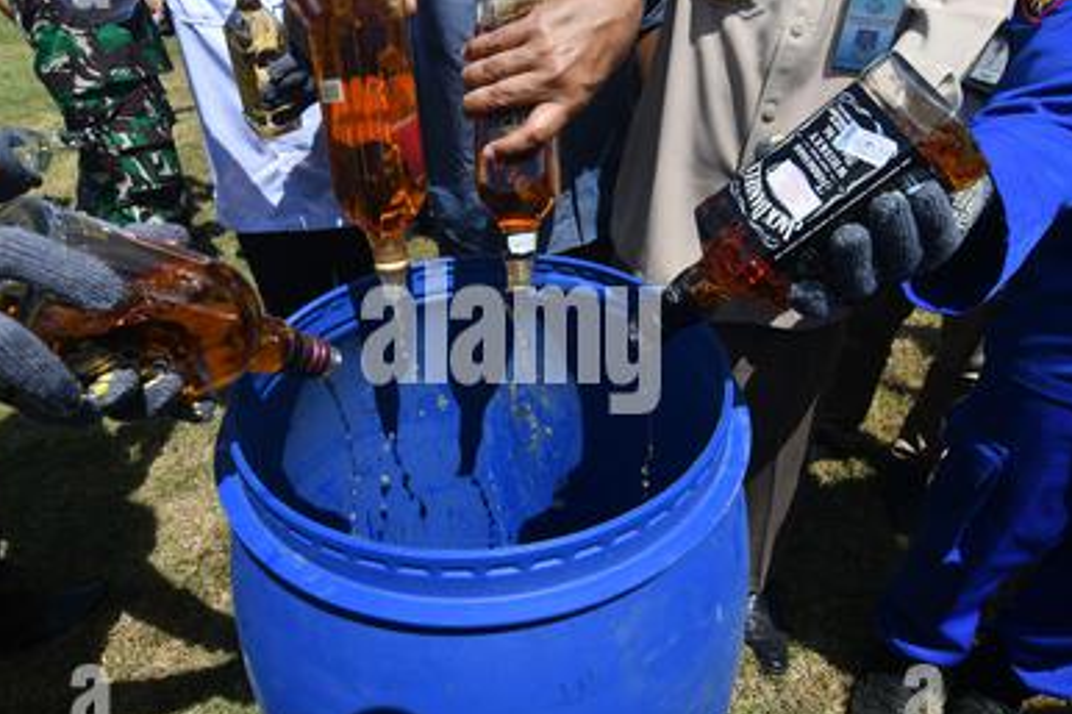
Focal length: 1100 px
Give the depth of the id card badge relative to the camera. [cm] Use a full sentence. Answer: The distance between the lens and the id card badge is 101.1 cm.
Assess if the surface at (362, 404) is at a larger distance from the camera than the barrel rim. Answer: Yes
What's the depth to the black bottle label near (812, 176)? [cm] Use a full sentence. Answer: The estimated depth of the black bottle label near (812, 176) from the camera is 81.5 cm.
